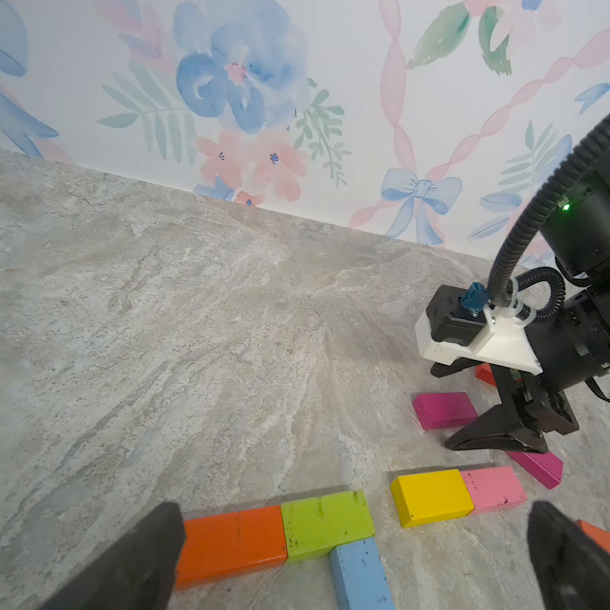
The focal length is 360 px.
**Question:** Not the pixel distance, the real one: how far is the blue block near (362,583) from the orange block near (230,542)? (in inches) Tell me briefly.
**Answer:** ~3.1 in

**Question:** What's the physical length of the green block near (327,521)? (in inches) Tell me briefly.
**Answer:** 2.2 in, roughly.

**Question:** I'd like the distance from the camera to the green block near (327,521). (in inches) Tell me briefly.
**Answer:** About 9.0 in.

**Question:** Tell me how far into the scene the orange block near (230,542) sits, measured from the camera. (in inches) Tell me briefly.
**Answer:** It's 8.0 in away.

